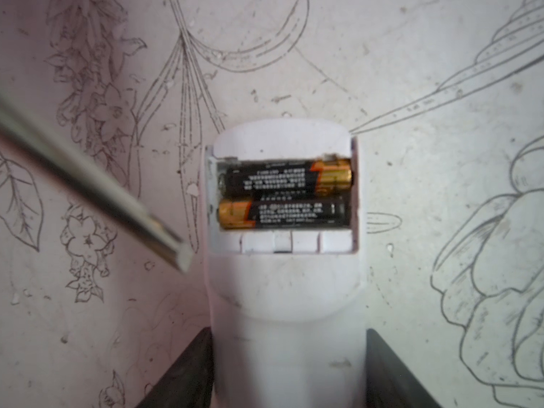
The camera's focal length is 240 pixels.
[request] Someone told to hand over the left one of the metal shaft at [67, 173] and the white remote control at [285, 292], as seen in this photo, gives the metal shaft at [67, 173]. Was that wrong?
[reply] no
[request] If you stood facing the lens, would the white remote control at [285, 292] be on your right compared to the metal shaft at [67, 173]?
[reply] no
